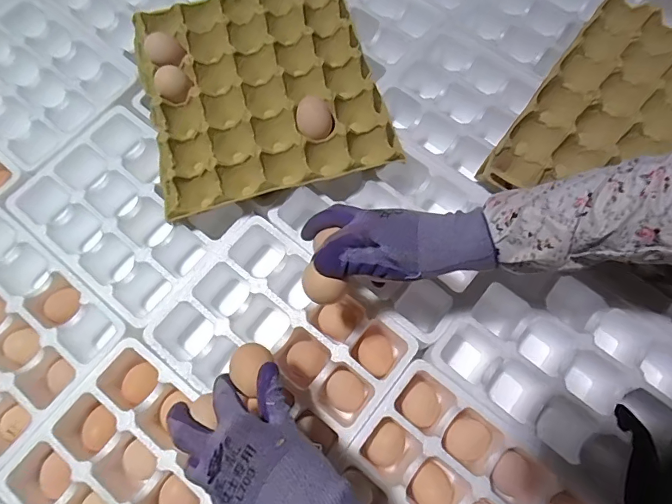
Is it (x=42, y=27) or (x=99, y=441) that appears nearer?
(x=99, y=441)

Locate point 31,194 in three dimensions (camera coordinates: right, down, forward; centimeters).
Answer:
(-36.9, -7.0, 53.4)

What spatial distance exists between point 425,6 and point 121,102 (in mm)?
440

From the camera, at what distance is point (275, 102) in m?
0.539

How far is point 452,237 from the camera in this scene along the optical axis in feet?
1.101

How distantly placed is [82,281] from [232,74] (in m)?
0.302

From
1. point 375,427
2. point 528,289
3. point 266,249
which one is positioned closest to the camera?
point 375,427

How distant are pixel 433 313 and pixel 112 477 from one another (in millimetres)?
394

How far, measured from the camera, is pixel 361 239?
366 mm

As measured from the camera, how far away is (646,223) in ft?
1.016

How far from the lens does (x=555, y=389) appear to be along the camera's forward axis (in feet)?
1.448

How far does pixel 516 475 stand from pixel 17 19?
860mm

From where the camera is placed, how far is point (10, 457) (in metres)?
0.437

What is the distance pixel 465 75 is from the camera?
584 millimetres

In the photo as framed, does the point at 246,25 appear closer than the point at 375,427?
No

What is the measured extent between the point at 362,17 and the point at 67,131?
42.7 centimetres

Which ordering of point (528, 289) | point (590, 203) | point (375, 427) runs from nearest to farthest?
1. point (590, 203)
2. point (375, 427)
3. point (528, 289)

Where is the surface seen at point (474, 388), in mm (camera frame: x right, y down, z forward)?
(143, 141, 444)

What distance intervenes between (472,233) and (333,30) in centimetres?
36.7

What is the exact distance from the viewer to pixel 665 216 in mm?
303

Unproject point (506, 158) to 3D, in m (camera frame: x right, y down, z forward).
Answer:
(0.182, -0.099, 0.455)

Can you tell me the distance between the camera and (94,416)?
47.9 centimetres

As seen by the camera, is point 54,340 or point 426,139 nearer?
point 54,340
